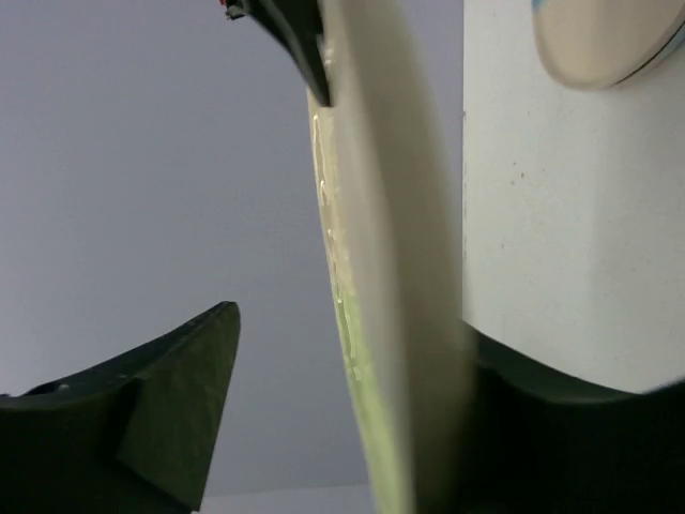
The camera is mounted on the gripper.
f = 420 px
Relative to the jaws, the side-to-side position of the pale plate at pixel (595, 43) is 21.4cm right.
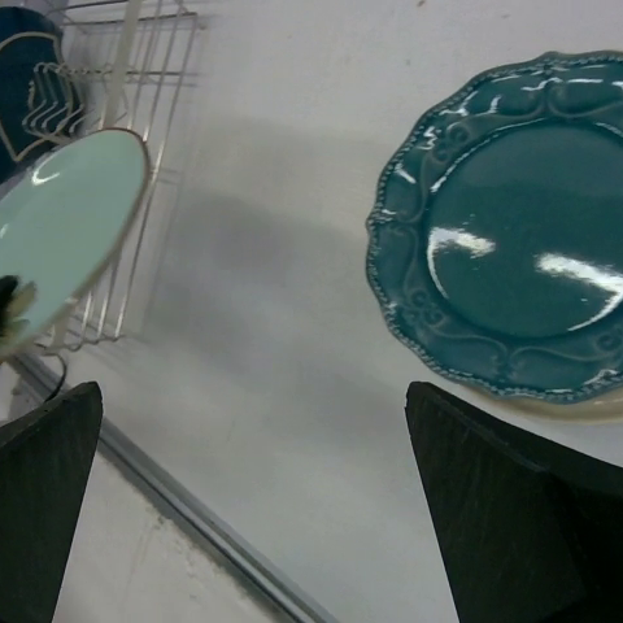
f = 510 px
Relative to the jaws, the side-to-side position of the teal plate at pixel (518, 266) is 16.2cm right.
